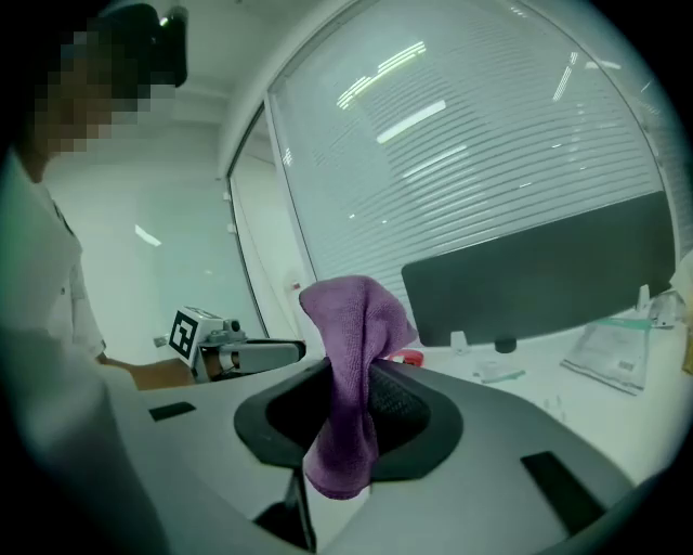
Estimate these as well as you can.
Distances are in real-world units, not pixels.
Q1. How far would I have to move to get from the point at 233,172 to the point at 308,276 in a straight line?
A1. Close to 155.7 centimetres.

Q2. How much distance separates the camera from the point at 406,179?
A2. It's about 41.6 centimetres away.

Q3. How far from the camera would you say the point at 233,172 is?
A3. 128.8 centimetres, roughly.

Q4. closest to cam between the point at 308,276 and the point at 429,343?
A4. The point at 429,343 is closer.

